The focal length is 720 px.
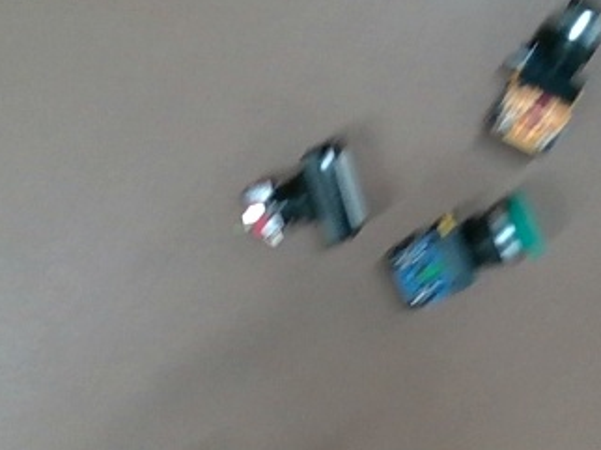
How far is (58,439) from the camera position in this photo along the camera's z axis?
1.516 ft

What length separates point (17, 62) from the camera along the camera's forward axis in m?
0.41

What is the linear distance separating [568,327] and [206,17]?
10.49 inches

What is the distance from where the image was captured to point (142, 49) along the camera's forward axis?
1.331 feet

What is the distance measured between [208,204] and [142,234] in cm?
4.3

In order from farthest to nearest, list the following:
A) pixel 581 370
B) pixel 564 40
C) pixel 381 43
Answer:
pixel 581 370, pixel 381 43, pixel 564 40

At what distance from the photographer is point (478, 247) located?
38.2 centimetres

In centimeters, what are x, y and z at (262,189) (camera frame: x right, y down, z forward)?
(-2.0, -1.8, 39.8)

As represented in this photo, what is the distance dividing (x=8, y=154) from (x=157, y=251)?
0.323 ft

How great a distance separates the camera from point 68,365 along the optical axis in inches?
17.73

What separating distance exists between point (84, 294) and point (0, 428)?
112mm

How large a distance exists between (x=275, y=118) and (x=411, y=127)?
0.244 feet

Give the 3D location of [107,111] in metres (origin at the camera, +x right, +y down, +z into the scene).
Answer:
(-0.106, -0.062, 0.415)

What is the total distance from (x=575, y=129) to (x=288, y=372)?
216 millimetres

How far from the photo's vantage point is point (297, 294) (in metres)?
0.42

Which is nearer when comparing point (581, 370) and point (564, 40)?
point (564, 40)

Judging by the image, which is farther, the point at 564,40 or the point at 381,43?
the point at 381,43

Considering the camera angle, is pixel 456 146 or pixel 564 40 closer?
pixel 564 40

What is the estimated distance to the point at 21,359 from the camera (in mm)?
453

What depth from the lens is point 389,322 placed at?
0.42 metres

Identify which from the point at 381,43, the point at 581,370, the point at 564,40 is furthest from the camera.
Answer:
the point at 581,370

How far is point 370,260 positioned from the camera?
1.364 feet

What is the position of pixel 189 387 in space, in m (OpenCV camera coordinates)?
(-0.068, 0.101, 0.445)
